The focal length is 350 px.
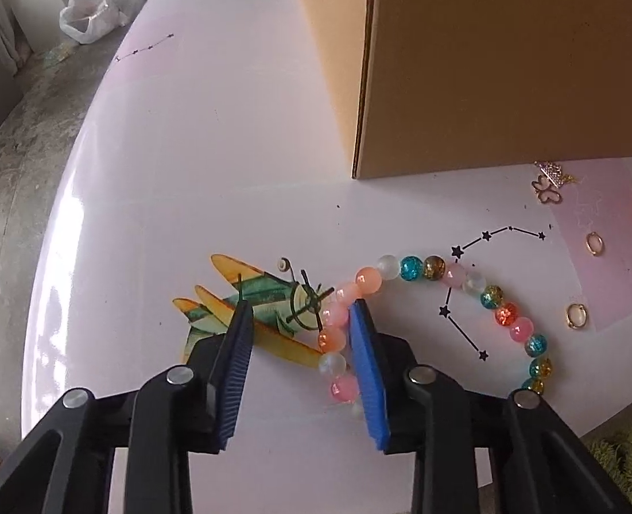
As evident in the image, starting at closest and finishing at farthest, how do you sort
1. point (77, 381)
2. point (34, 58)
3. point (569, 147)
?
point (77, 381) → point (569, 147) → point (34, 58)

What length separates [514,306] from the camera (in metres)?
0.128

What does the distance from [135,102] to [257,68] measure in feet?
0.265

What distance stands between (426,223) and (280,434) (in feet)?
0.345

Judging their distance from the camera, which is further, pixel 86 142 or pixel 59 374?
pixel 86 142

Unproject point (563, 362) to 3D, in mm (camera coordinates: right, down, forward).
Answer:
(108, 49, 122)

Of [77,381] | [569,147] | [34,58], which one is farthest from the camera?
[34,58]

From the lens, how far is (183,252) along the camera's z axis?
0.470 feet

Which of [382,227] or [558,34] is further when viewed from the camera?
[382,227]

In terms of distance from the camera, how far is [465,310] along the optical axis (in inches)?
5.27

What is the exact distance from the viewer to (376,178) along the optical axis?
16.0cm

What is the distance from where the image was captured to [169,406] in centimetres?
6.7

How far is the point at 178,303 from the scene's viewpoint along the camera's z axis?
0.134 m

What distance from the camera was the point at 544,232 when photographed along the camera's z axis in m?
0.148

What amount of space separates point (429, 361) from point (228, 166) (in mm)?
125

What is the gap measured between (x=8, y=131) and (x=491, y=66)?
1444 mm

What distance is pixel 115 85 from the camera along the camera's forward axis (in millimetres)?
195

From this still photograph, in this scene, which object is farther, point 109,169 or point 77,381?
point 109,169

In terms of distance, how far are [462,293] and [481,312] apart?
12 mm

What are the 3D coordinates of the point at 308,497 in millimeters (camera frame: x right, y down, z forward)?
(-2, 86, 105)

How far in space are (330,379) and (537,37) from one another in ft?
0.488

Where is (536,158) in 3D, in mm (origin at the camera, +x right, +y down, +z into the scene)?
(122, -51, 161)

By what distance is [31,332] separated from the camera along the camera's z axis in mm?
127
